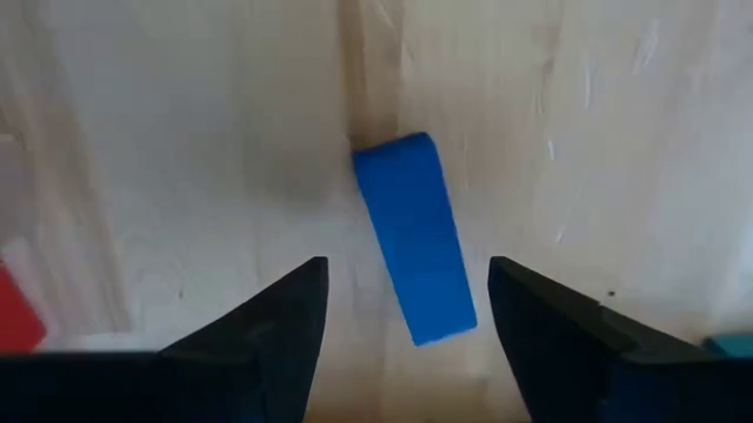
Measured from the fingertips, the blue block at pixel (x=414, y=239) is 0.7 inches away.
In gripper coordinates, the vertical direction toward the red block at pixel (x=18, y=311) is down.
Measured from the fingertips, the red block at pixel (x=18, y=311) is 5.3 inches away.
